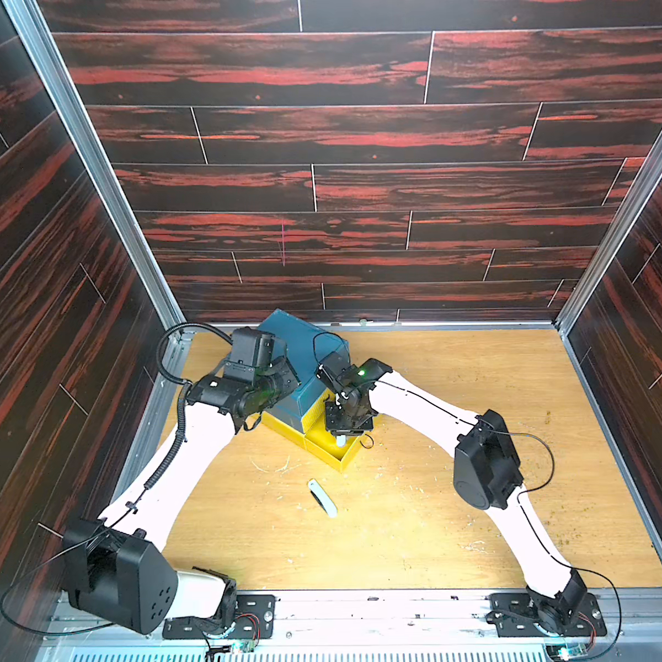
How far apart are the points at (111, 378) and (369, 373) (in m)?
0.632
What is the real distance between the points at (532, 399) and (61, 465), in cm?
108.8
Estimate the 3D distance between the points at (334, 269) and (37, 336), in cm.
66.8
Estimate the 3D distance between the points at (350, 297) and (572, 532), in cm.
79.0
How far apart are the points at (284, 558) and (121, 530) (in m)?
0.473
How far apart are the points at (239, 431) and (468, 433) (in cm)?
32.9
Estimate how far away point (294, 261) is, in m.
1.072
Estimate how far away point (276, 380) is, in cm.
70.1
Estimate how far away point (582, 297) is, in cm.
114.8
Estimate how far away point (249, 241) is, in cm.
102.4
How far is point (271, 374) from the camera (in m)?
0.679
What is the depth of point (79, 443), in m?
0.827
